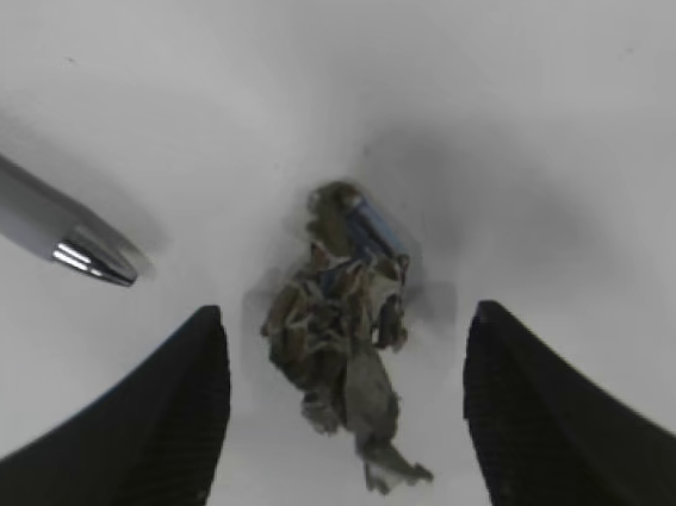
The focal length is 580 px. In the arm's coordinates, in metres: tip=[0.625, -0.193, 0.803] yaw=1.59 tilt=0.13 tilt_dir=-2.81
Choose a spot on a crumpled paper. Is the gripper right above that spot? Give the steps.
Crumpled paper: at (323, 339)
Spot straight below the gripper: (343, 320)
Offset right in the image: about -0.003 m
Offset up in the image: about 0.003 m
Image right, in the arm's axes = (cos(yaw), sin(yaw)) = (cos(1.59), sin(1.59)) = (-0.019, 1.000)
Image up, in the arm's axes = (-sin(yaw), cos(yaw)) = (-1.000, -0.019)
Move = offset right * image right + offset up * image up = -0.003 * (-0.019, 1.000) + 0.003 * (-1.000, -0.019) = (-0.003, -0.003) m
Target = tip + move = (0.625, -0.193) + (-0.003, -0.003) = (0.622, -0.196) m
Distance to move = sqrt((-0.003)^2 + (-0.003)^2) = 0.004 m
Lined up (within 0.02 m)? 0.004 < 0.02, so yes
